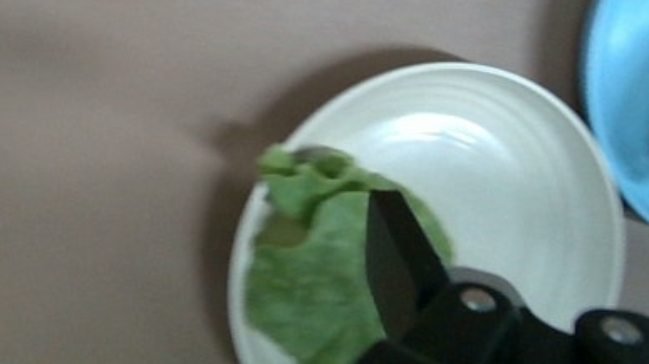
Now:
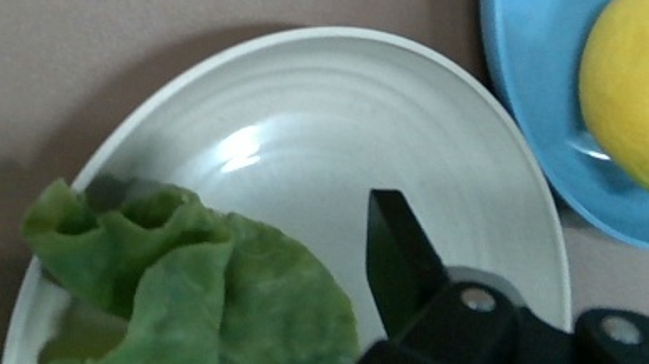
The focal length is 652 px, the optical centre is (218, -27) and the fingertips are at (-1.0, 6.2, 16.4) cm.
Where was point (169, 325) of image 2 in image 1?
[333, 236]
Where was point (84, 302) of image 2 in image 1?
[284, 214]
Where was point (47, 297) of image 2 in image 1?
[263, 208]
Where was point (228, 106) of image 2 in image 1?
[382, 104]
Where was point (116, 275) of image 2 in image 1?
[305, 202]
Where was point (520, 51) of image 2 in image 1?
[614, 86]
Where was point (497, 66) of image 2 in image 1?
[590, 98]
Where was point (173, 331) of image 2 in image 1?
[335, 240]
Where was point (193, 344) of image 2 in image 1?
[346, 250]
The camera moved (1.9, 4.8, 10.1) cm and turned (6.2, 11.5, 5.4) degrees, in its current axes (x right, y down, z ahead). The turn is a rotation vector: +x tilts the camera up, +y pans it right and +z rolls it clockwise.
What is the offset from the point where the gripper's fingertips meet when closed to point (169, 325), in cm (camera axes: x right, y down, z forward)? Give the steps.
Match in image 1: (333, 236)
Lens distortion: small
Corrected for the turn = (333, 236) rotated by (-6.2, -11.5, -5.4) degrees = (232, 310)
Parallax in x = 232 − 169 = 63 px
Pixels from centre = 232 − 218 = 14 px
Depth = (focal length × move right − pixels from centre × move ahead) / parallax = (652 × 1.9 − 14 × 10.1) / 63 = (1238.8 − 141.4) / 63 = 1097.4 / 63 = 17.4 cm
Right of the camera = (x − centre x) × depth / focal length = (169 − 218) × 17.4 / 652 = -1.3 cm
Down from the camera = (y − centre y) × depth / focal length = (325 − (-27)) × 17.4 / 652 = 9.4 cm
From the fingertips = (right, down, depth) − fingertips = (-1.3, 9.4, 17.4) − (-1.0, 6.2, 16.4) = (-0.3, 3.2, 1.0) cm
Is that point where the fingertips would close? no
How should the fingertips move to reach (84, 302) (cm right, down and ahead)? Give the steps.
Match in image 1: (284, 214)
Lens distortion: small
Corrected for the turn = (284, 214) rotated by (-6.2, -11.5, -5.4) degrees = (180, 295)
Parallax in x = 180 − 84 = 96 px
Pixels from centre = 180 − 218 = -38 px
Depth = (focal length × move right − pixels from centre × move ahead) / parallax = (652 × 1.9 − (-38) × 10.1) / 96 = (1238.8 − (-383.8)) / 96 = 1622.6 / 96 = 16.9 cm
Right of the camera = (x − centre x) × depth / focal length = (84 − 218) × 16.9 / 652 = -3.5 cm
Down from the camera = (y − centre y) × depth / focal length = (302 − (-27)) × 16.9 / 652 = 8.5 cm
From the fingertips = (right, down, depth) − fingertips = (-3.5, 8.5, 16.9) − (-1.0, 6.2, 16.4) = (-2.5, 2.3, 0.5) cm
Is that point where the fingertips would close? no
